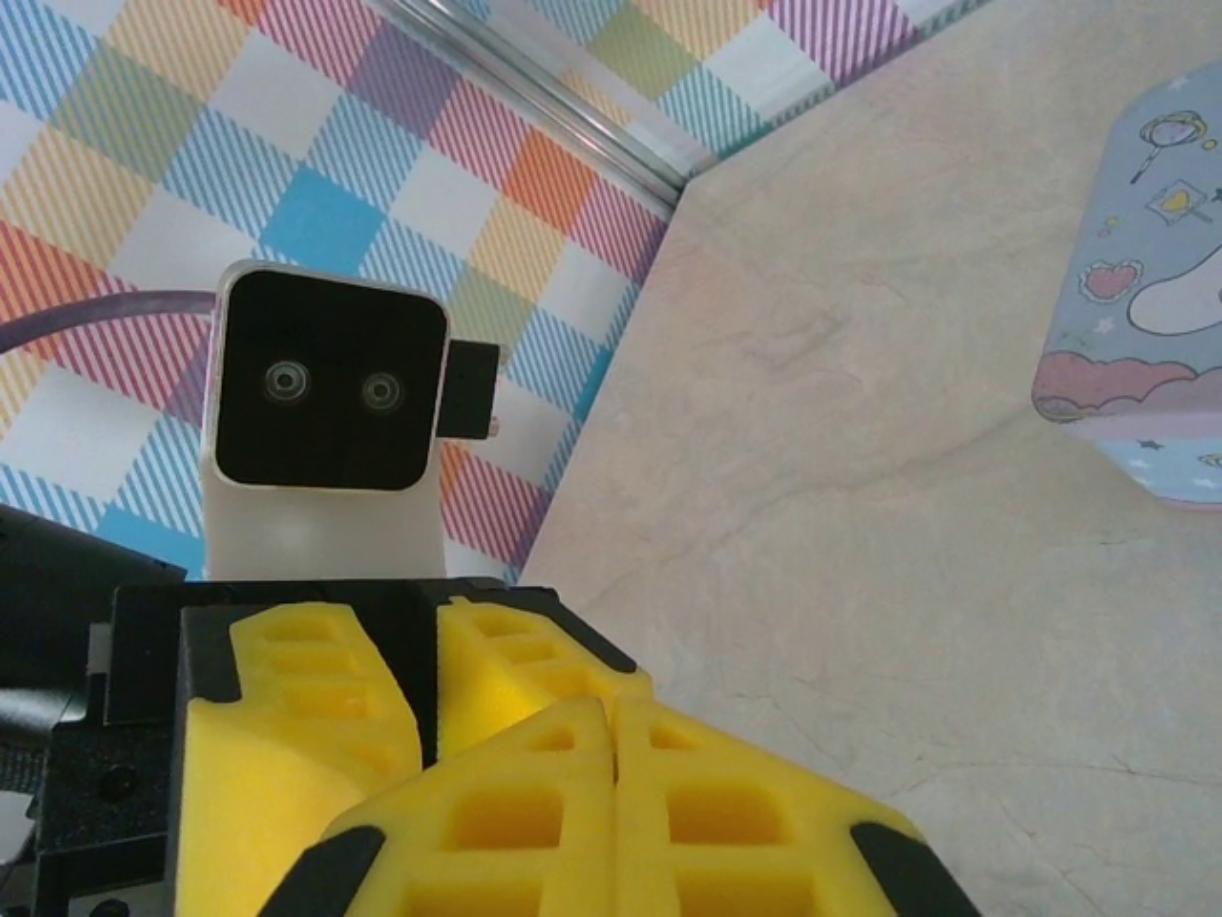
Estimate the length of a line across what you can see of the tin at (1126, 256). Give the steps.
Actual size ≈ 12.7 cm
Edge pixels: (1126, 107), (1126, 472)
Size in pixels = 472 - 107 = 365 px
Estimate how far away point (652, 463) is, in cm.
59.3
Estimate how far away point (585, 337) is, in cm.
83.1
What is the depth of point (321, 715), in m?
0.10
